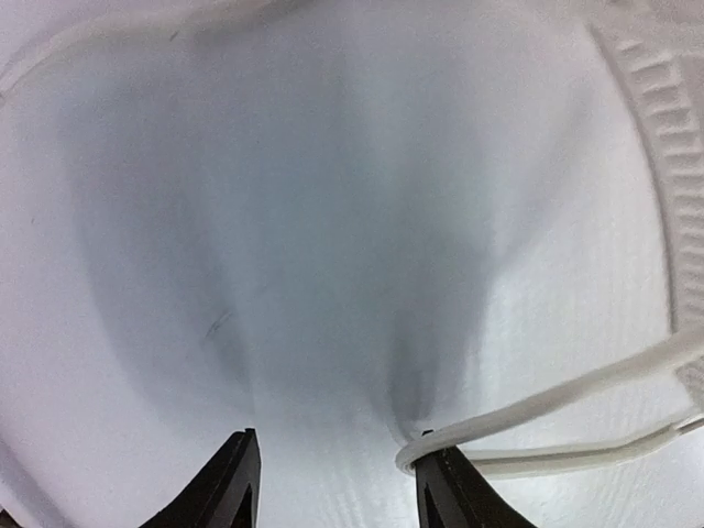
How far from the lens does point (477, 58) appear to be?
0.068 meters

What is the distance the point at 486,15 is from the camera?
65mm

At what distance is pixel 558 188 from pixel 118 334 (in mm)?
129

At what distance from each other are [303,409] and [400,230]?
5.9 centimetres

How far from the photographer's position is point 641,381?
88 millimetres

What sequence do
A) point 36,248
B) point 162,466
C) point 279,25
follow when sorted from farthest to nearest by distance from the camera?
point 162,466, point 36,248, point 279,25

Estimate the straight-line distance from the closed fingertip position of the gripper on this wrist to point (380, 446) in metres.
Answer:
0.016

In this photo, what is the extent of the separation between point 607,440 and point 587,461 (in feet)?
0.036

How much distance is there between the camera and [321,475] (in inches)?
4.37

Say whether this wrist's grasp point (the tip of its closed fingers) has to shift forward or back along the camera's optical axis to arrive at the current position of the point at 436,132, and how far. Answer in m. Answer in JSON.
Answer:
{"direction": "back", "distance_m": 0.019}

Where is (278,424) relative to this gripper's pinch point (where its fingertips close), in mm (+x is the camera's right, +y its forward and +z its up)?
(-20, 11, 1)

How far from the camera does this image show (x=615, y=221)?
7.5 cm

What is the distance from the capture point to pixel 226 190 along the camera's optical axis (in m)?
0.084

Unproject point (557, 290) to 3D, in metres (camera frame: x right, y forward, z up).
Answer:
(0.053, 0.082, -0.008)

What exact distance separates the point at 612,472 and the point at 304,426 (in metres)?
0.120

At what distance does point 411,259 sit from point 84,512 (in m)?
0.250

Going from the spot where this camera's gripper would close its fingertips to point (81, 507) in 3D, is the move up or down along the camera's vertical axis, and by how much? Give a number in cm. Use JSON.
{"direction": "down", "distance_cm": 10.3}

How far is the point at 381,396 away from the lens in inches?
3.83

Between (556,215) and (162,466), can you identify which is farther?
(162,466)

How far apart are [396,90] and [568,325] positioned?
7.2cm

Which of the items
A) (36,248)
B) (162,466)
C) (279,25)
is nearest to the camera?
(279,25)

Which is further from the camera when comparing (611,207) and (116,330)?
(116,330)

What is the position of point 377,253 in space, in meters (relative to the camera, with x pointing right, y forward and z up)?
(0.008, 0.084, 0.001)

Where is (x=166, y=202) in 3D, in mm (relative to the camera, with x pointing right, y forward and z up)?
(-44, 86, 14)

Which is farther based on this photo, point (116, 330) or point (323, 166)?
point (116, 330)

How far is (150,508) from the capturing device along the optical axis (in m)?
0.138

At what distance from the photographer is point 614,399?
9.1 centimetres
